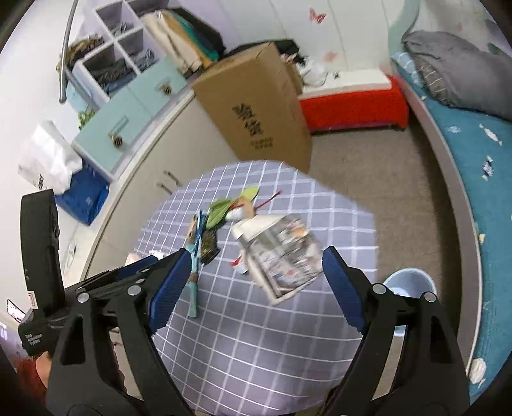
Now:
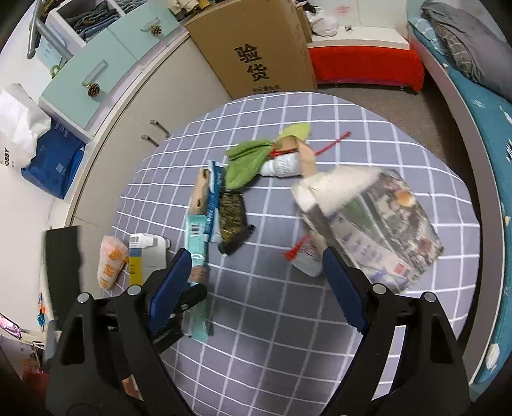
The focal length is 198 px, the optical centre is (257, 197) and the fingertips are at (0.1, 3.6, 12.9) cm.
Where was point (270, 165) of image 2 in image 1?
[230, 213]
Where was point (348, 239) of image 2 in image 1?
[261, 255]
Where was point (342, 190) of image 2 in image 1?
[257, 227]
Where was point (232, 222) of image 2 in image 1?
[207, 246]
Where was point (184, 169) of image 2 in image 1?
[185, 214]
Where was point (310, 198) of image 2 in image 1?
[239, 231]
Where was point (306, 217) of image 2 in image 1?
[238, 242]
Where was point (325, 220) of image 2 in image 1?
[247, 244]
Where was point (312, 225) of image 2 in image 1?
[242, 247]
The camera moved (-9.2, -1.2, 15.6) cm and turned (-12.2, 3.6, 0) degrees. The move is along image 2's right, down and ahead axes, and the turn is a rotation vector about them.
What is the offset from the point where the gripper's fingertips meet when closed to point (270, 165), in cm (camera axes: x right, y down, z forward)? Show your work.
Match in image 1: (230, 213)
Lens distortion: small
Corrected for the turn = (230, 213) rotated by (12.2, -3.6, 0) degrees = (217, 171)
Disparity in x = 217 − 270 = -53 px
Pixels from centre = 217 − 257 = -40 px
Depth = (focal length × move right − pixels from centre × move ahead) / disparity = (198 × (-9.2) − (-40) × 15.6) / (-53) = (-1821.6 − (-624)) / (-53) = -1197.6 / (-53) = 22.6 cm
Right of the camera = (x − centre x) × depth / focal length = (270 − 257) × 22.6 / 198 = 1.5 cm
Down from the camera = (y − centre y) × depth / focal length = (165 − 197) × 22.6 / 198 = -3.7 cm
Offset = (right, down, depth) − fingertips = (1.5, -3.7, 22.6) − (0.1, 3.6, 12.9) = (1.4, -7.3, 9.7) cm
Would the fingertips close on that exact spot? no
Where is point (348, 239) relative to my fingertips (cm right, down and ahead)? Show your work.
Match in image 1: (261, 255)
Lens distortion: too large to triangulate
Depth by eye ≈ 15.5 cm
Right of the camera ≈ 7.8 cm
Down from the camera ≈ 3.7 cm
Offset = (right, down, depth) − fingertips = (7.8, 3.7, 15.5) − (0.1, 3.6, 12.9) = (7.7, 0.1, 2.6) cm
Would the fingertips close on that exact spot? no
